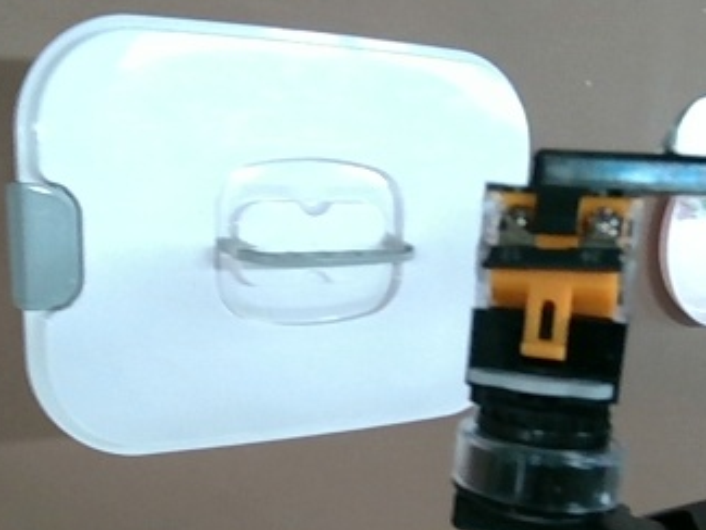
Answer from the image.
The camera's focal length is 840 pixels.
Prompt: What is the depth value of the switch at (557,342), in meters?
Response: 0.195 m

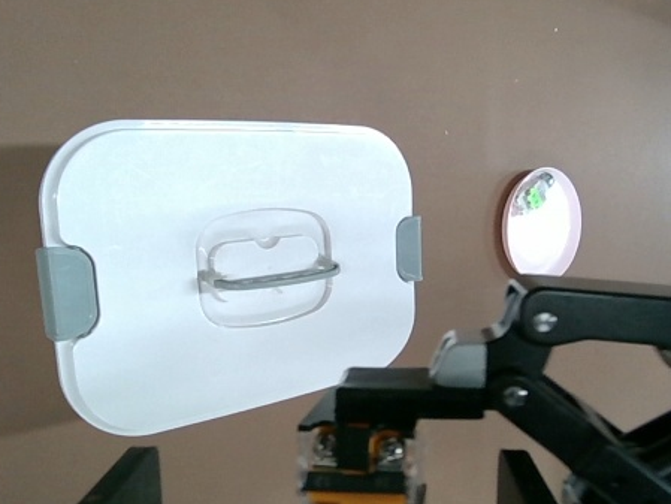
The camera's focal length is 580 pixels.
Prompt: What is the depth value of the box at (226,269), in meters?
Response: 0.472 m

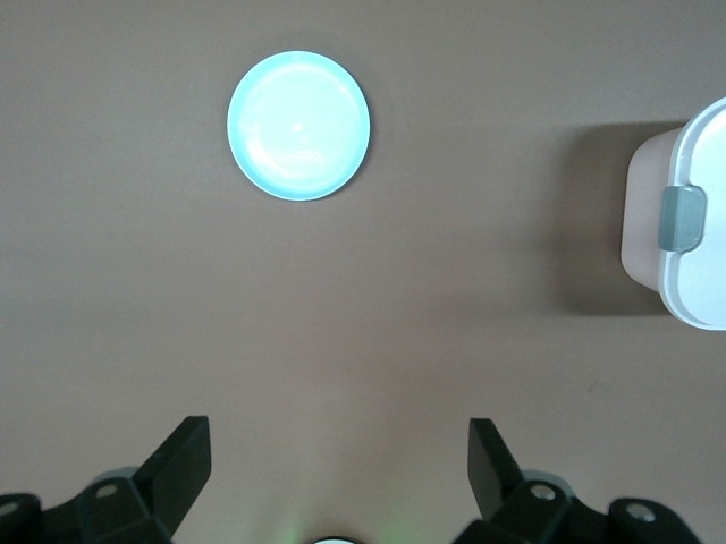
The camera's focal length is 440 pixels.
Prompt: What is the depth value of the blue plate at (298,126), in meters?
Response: 0.577 m

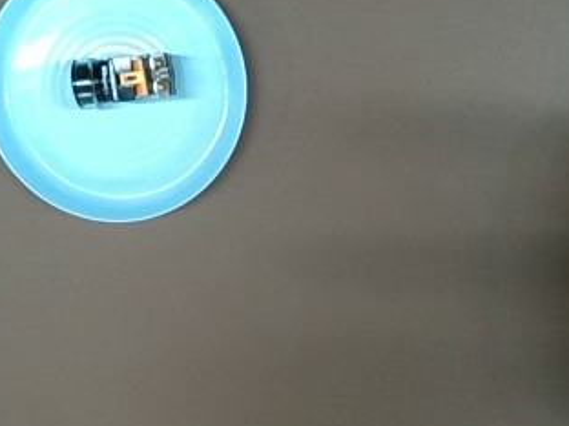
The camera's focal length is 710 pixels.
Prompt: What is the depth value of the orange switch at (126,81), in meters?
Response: 0.468 m

